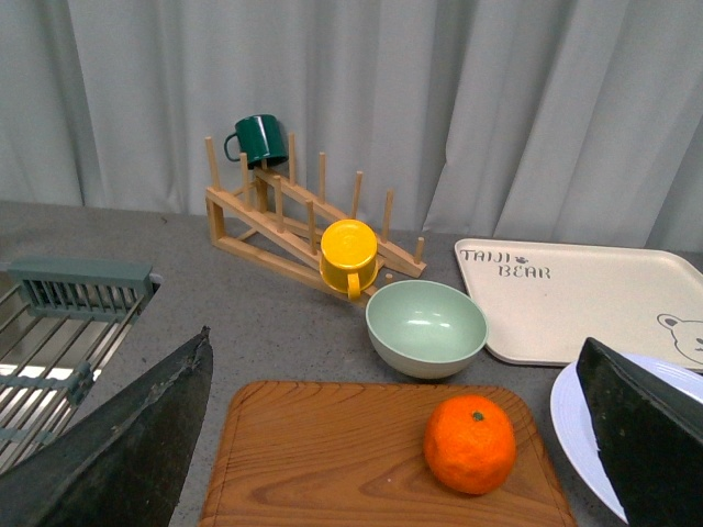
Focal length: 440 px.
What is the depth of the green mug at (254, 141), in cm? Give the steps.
True span ≈ 7.2 cm
Edge pixels: (251, 117), (257, 163)
Apparent span = √((257 − 251)² + (163 − 117)²) = 46 px
Depth = focal length × true span ÷ apparent span = 440 × 7.2 ÷ 46 = 68.9 cm
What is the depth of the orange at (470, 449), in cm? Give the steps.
True span ≈ 7.7 cm
Edge pixels: (470, 395), (470, 493)
Apparent span = 493 − 395 = 98 px
Depth = focal length × true span ÷ apparent span = 440 × 7.7 ÷ 98 = 34.6 cm
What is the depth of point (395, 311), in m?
0.544
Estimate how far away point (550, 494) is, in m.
0.380
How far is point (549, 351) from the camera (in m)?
0.541
